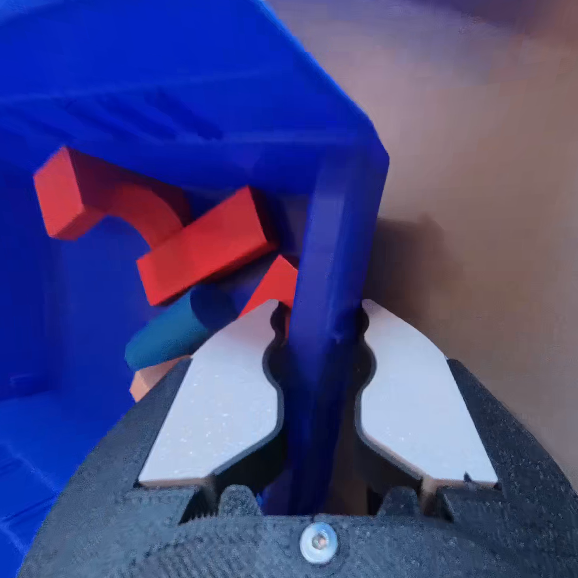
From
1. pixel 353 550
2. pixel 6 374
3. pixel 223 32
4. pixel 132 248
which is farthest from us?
pixel 6 374

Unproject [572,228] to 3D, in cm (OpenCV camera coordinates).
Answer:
(9.9, -2.1, 10.5)

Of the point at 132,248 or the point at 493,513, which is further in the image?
the point at 132,248

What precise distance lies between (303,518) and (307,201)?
13.3 centimetres

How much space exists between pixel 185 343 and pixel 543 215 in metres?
0.162

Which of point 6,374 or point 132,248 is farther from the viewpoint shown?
point 6,374

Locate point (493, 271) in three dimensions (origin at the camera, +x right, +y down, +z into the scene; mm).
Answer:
(80, -7, 117)

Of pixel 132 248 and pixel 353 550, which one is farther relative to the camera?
pixel 132 248

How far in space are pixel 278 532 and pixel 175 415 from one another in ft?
0.128

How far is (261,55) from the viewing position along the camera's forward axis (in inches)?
3.13

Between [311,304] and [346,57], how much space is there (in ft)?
0.385

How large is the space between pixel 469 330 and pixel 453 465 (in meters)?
0.076

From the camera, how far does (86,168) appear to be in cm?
15.5

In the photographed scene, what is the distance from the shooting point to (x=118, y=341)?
0.242 metres

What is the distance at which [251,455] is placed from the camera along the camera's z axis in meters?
0.065

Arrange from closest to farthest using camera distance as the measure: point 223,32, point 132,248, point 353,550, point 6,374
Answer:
point 353,550 < point 223,32 < point 132,248 < point 6,374

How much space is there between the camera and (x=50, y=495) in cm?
19.1

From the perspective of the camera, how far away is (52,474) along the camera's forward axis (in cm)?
20.6

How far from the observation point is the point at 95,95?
11.8cm

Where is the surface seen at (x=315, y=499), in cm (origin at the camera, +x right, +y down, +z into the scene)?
(1.1, 8.5, 11.8)

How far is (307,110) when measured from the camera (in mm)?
95

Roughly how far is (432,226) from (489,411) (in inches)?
3.23

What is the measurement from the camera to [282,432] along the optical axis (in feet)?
0.235
